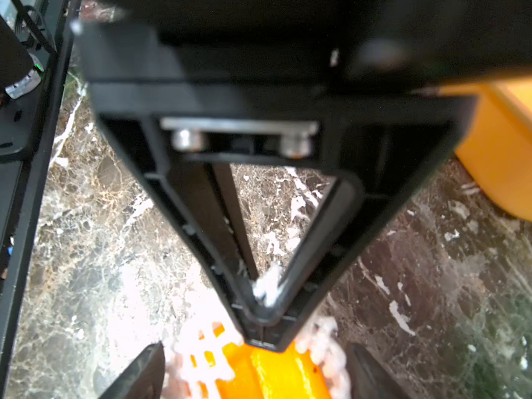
<question>how far till the fingertips are even with the yellow tub at (529, 165)</question>
<answer>The approach-axis offset between the TCP and the yellow tub at (529, 165) is 9.8 centimeters.</answer>
<question>My fingers vs the yellow tub at (529, 165): how far apart, left to right?</question>
<answer>The horizontal offset in the image from the tool tip to the yellow tub at (529, 165) is 18.0 centimeters to the right.</answer>
<question>vertical distance from gripper axis to the yellow tub at (529, 165) (tool frame)?</question>
<answer>Relative to where the jaws point in the wrist view, the yellow tub at (529, 165) is 3.9 centimeters up.</answer>
